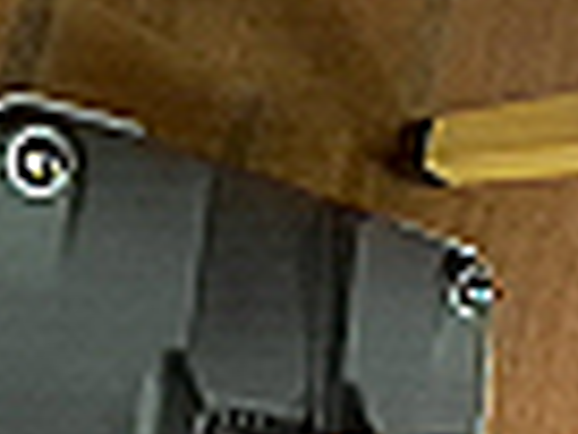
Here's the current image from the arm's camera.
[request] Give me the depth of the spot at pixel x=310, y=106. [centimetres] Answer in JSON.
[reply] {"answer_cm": 117}
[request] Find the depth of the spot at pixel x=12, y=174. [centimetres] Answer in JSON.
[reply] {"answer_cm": 60}
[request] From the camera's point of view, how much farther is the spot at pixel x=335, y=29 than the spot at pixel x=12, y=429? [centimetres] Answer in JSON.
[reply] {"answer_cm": 62}
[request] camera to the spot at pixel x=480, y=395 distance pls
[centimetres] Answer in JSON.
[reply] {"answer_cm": 94}
